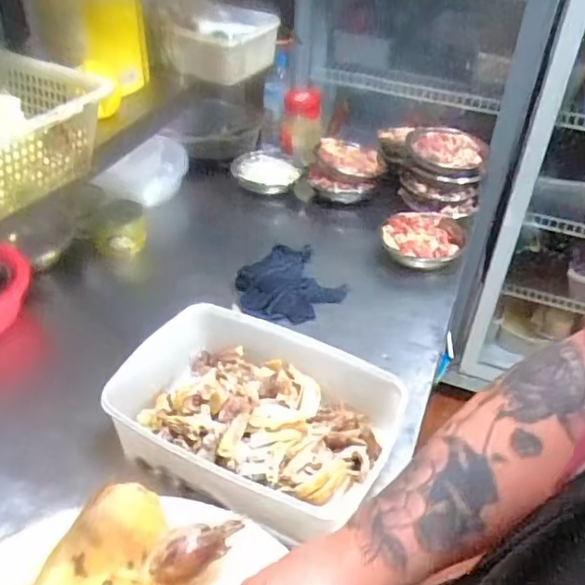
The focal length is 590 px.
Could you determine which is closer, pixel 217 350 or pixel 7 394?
pixel 217 350

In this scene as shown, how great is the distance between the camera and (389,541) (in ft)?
1.305

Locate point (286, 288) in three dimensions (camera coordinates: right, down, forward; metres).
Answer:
(-0.011, -0.006, 1.023)

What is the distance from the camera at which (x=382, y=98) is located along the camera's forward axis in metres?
1.503

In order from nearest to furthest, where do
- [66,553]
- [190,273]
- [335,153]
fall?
[66,553]
[190,273]
[335,153]

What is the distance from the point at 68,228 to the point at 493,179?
2.638 ft

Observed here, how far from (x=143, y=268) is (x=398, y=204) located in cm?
55.0

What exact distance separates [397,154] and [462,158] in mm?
159

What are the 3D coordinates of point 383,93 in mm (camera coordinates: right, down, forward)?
(227, -499, 1489)

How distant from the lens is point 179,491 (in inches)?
28.41

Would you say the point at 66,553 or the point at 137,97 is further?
the point at 137,97

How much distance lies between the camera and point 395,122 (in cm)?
157.7

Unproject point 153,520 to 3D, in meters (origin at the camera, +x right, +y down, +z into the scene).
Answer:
(-0.118, 0.195, 0.510)

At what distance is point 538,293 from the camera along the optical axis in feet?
5.542

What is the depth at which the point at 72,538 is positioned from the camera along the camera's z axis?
49.5 centimetres

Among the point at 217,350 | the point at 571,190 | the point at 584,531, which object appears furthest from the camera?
the point at 571,190

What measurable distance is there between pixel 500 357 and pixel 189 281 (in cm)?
107.4

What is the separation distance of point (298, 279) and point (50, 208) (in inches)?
17.43

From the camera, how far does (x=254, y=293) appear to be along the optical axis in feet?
3.305

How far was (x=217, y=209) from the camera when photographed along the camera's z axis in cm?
123.1

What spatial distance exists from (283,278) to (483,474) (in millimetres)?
659

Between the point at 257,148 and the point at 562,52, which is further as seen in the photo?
the point at 257,148

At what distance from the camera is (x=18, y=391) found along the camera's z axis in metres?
0.995
